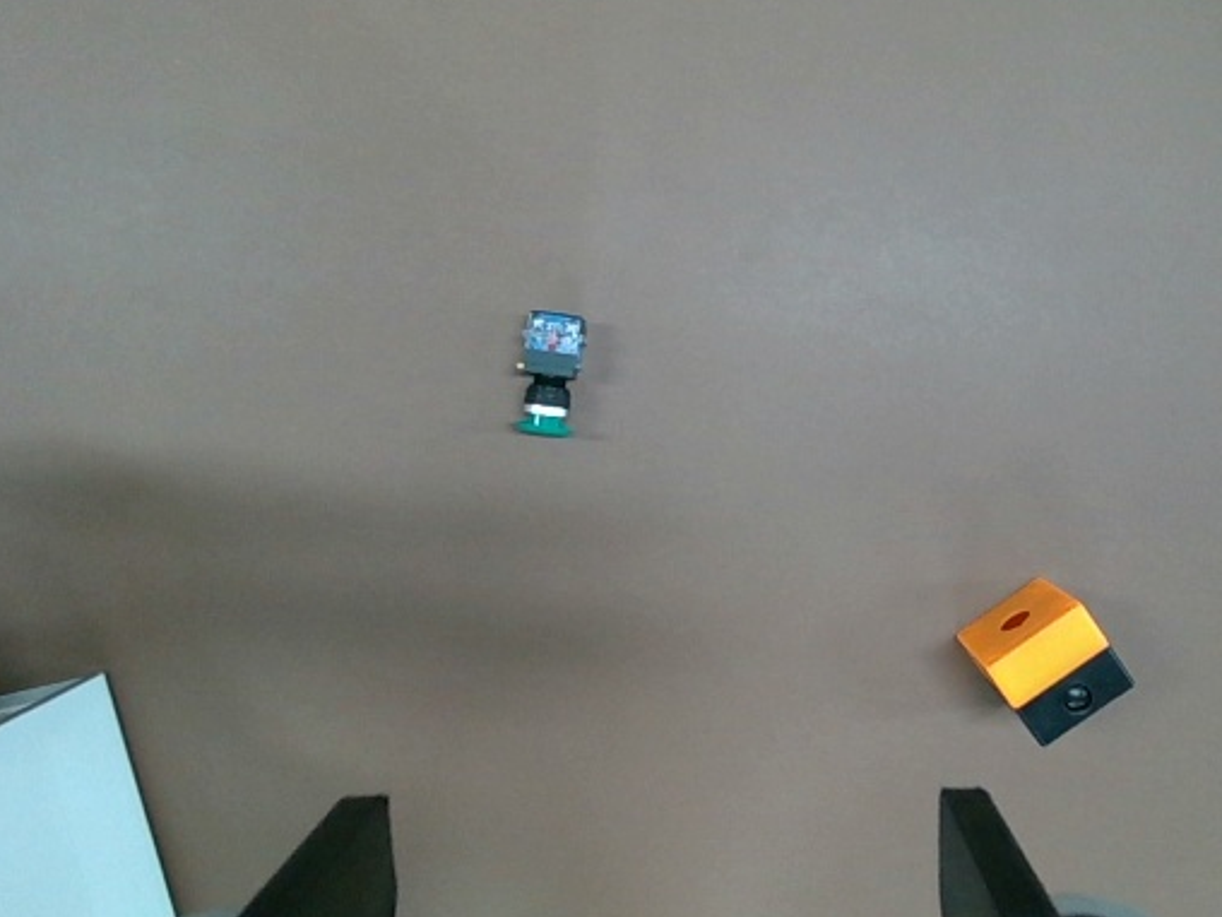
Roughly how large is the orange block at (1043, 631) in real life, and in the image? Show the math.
True size ≈ 7.2 cm
Edges: (984, 673), (1081, 606)
Apparent size = √((1081 - 984)² + (673 - 606)²) = 118 px
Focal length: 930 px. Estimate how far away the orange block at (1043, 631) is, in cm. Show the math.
Distance = focal length × true size / apparent size = 930 × 7.2 / 118 = 56.7 cm
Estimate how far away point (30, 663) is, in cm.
63.3
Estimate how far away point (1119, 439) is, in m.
0.635
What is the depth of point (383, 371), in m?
0.618
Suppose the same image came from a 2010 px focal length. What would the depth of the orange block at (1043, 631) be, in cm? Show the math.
Distance = focal length × true size / apparent size = 2010 × 7.2 / 118 = 122.6 cm
